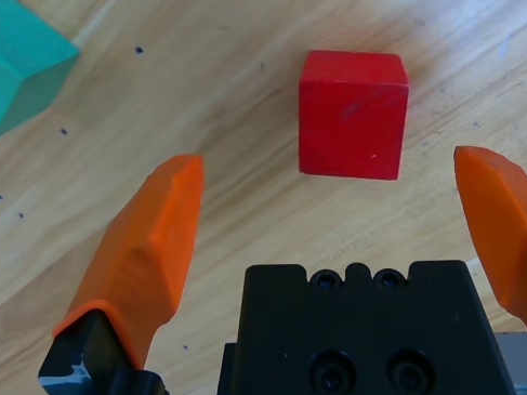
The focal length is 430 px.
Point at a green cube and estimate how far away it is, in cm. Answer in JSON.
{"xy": [7, 63], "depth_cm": 16.6}
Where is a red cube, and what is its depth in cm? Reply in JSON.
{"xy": [354, 113], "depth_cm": 15.7}
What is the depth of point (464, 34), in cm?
17.9
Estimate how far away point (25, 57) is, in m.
0.174
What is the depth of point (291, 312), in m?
0.071
